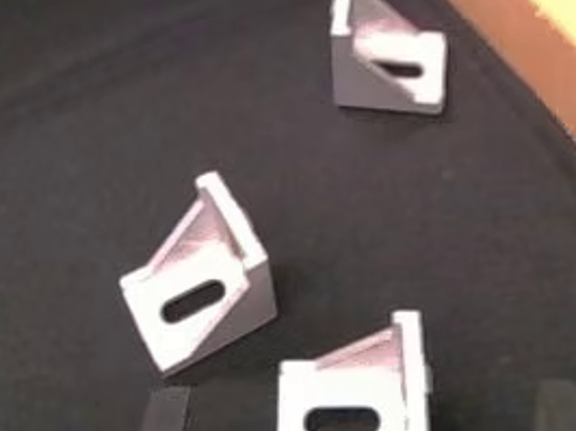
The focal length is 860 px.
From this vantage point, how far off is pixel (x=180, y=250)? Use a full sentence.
The distance from the camera to pixel (x=180, y=250) is 0.271 meters.
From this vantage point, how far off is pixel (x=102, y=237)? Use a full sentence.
The distance from the camera to pixel (x=102, y=237) is 0.294 meters.
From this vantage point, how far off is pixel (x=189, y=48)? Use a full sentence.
The distance from the camera to pixel (x=189, y=48) is 0.338 meters.
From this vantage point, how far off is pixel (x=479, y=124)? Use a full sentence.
The distance from the camera to pixel (x=479, y=124) is 0.310 meters.
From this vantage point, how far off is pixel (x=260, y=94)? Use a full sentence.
The distance from the camera to pixel (x=260, y=94) is 0.324 meters.
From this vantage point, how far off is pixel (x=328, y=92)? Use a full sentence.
The distance from the camera to pixel (x=328, y=92) is 0.322 meters.
